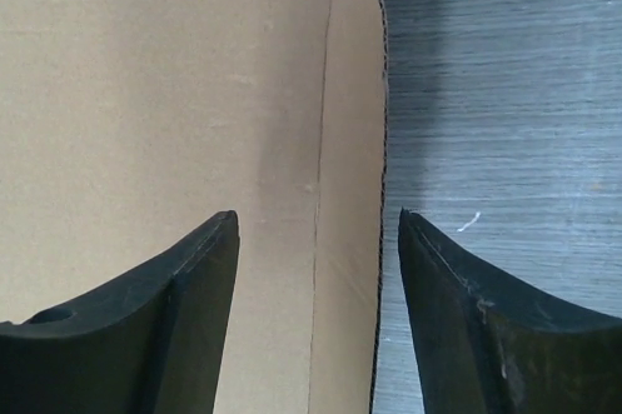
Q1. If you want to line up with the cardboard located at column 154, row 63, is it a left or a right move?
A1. Left!

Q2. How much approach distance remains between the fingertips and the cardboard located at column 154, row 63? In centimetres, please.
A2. 8 cm ahead.

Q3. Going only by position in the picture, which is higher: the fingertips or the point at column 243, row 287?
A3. The fingertips are higher in the picture.

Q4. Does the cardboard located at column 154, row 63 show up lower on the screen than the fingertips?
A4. No.

